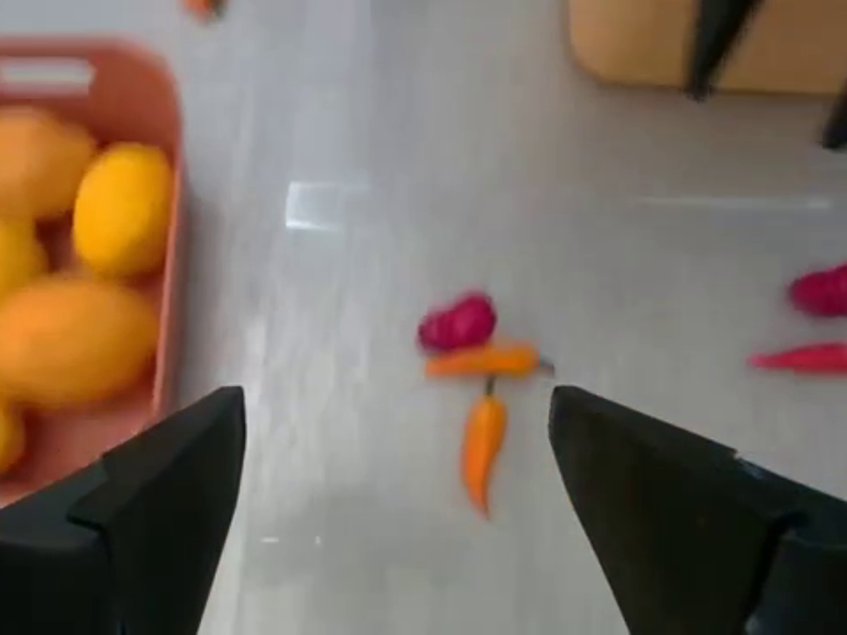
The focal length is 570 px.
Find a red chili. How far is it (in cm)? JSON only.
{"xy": [833, 291], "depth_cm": 27.7}
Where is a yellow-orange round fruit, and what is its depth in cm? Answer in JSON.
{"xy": [14, 156], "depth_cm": 26.7}
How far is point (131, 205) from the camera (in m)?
0.263
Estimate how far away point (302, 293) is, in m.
0.297
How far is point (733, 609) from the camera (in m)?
0.063
